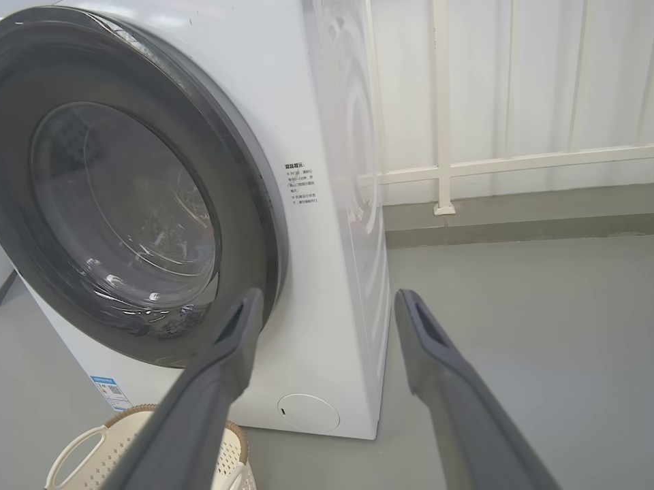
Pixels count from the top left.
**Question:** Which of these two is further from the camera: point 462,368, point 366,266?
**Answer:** Point 366,266, by depth.

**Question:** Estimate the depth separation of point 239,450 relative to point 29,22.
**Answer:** 6.2 inches.

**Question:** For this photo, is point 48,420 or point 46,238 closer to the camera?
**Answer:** Point 46,238, it seems.

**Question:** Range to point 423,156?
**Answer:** I'd say 41.3 inches.

